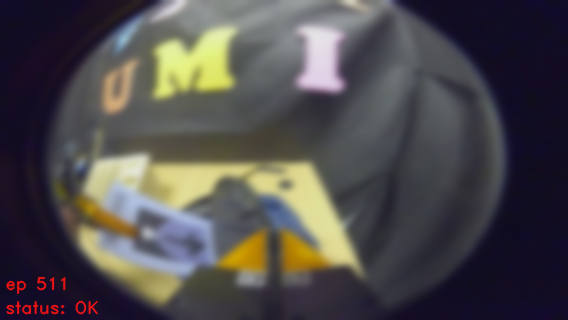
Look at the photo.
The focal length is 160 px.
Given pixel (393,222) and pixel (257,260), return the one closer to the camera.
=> pixel (257,260)
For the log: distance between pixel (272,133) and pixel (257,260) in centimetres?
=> 55.9
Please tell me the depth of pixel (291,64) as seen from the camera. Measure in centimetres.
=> 44.5
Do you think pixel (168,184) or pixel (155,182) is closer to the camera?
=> pixel (155,182)
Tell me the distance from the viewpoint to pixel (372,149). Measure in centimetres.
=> 63.8
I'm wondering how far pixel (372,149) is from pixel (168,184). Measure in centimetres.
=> 92.8
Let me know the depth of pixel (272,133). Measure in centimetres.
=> 60.5
